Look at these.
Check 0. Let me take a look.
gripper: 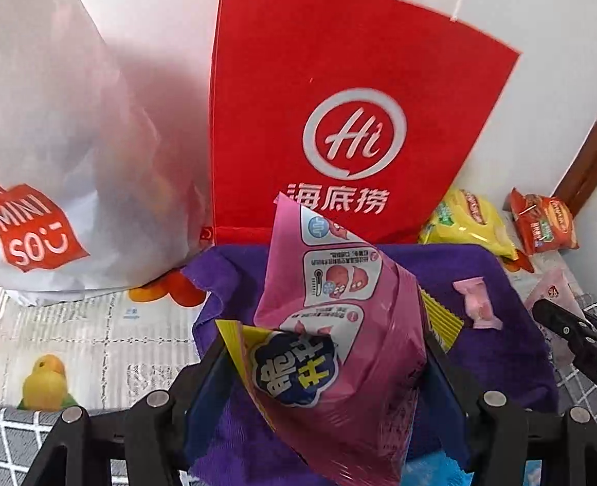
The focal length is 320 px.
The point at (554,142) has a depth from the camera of 42.7 centimetres.
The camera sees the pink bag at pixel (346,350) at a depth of 9.3 centimetres.
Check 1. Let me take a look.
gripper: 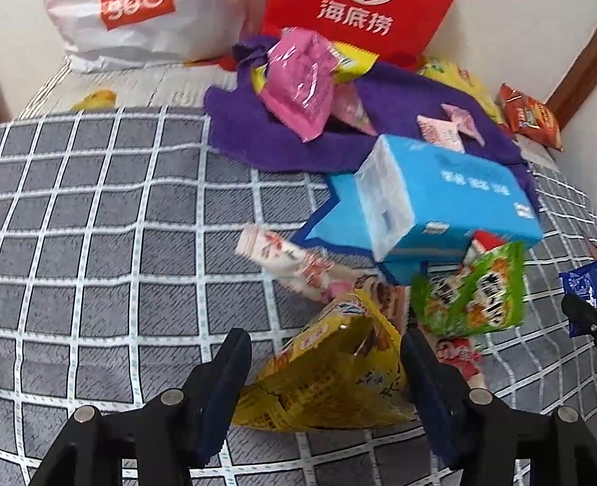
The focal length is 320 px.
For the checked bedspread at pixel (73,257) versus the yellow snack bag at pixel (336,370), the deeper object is the checked bedspread.
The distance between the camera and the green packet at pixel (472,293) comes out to 17.1 centimetres.
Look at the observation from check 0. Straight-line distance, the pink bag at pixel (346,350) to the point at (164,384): 20.5 centimetres.
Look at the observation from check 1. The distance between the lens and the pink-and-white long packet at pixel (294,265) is 17.2 centimetres.
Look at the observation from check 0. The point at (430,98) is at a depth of 21.3 centimetres.
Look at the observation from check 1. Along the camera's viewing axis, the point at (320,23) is 33.6 centimetres out.
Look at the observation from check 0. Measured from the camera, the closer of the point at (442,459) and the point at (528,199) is the point at (442,459).
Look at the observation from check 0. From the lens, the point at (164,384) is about 22.9 centimetres away.
